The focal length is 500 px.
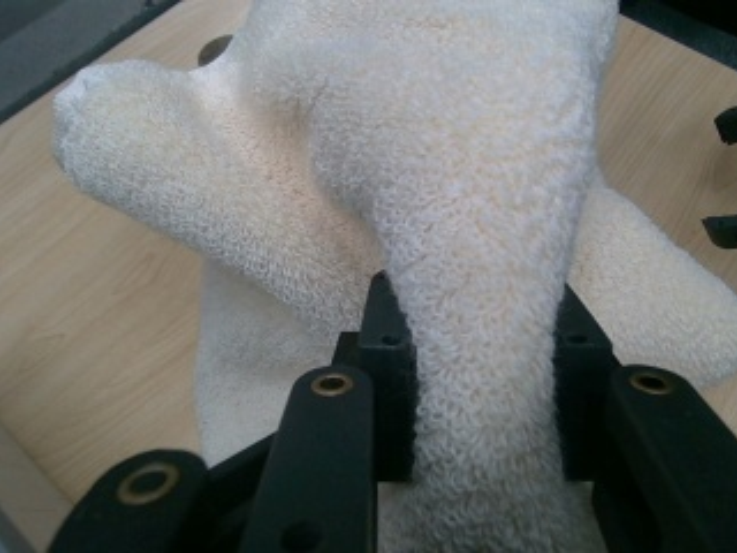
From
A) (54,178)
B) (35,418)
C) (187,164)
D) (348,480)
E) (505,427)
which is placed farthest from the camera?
(54,178)

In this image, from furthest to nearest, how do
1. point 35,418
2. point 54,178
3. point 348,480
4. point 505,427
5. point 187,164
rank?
point 54,178, point 35,418, point 187,164, point 505,427, point 348,480

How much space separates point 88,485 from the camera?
29.6cm

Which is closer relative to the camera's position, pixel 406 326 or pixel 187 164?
pixel 406 326

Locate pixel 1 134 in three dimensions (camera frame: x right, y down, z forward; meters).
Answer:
(-0.283, -0.110, 0.412)

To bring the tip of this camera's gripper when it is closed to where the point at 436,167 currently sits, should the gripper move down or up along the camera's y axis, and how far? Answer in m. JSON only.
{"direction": "up", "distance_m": 0.028}

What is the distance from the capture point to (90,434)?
30.8 centimetres

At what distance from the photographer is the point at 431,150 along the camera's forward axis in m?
0.092

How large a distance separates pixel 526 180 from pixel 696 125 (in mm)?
361

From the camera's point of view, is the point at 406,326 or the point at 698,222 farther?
the point at 698,222

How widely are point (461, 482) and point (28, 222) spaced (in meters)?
0.399

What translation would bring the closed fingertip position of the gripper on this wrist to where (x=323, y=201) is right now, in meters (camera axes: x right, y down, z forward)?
(-0.030, -0.025, 0.007)

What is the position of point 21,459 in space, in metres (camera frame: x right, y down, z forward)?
(-0.188, 0.100, 0.288)

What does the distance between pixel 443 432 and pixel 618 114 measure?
373 mm

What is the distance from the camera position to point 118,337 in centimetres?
33.2

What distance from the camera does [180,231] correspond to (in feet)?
0.393

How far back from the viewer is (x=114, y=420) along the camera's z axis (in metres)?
0.310

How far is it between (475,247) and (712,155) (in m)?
0.360

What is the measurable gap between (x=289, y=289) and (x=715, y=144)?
1.222 ft

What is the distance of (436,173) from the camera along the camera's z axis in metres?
0.091

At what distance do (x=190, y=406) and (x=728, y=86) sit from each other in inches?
17.95

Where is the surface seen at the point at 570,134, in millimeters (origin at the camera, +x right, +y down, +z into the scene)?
(38, -27, 91)

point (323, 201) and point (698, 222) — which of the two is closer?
point (323, 201)

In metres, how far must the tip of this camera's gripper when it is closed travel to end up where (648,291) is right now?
0.047

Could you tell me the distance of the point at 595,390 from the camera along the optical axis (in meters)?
0.076

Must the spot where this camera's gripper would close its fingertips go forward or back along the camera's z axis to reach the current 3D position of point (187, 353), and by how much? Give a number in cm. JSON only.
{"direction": "forward", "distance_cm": 21.1}

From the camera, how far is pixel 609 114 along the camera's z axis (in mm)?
369
